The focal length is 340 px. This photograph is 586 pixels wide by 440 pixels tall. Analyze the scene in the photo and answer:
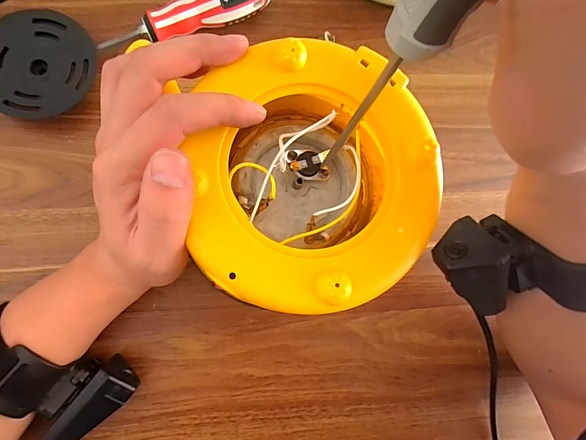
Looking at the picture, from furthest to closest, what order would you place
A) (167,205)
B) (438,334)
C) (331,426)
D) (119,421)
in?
(438,334), (331,426), (119,421), (167,205)

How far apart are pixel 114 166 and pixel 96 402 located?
168 millimetres

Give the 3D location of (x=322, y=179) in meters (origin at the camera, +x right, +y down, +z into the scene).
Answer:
(0.018, -0.027, 0.225)

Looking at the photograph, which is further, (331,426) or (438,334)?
(438,334)

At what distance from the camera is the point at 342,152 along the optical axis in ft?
0.726

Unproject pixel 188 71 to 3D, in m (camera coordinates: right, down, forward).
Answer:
(-0.055, -0.078, 0.176)

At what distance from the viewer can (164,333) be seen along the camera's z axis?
0.880 ft

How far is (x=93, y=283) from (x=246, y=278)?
0.103 meters

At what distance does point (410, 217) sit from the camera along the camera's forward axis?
0.192 meters

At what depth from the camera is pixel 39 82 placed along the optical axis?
26.4 cm

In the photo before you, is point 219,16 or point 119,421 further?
point 219,16

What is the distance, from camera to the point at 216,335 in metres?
0.276

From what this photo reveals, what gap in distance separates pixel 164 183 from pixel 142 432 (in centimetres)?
21.8

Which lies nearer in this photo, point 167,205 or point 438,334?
point 167,205

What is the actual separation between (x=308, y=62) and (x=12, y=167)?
0.825ft

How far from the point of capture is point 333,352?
0.291m

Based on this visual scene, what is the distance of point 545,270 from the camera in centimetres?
19.4

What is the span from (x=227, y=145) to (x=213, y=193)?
0.029m

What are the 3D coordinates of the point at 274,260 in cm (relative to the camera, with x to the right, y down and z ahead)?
(-1.0, 2.1, 17.7)

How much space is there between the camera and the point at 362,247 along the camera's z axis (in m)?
0.185

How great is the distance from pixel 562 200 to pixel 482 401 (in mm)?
232

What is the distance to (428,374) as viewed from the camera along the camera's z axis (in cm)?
30.5

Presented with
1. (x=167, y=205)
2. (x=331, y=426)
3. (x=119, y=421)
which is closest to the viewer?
(x=167, y=205)
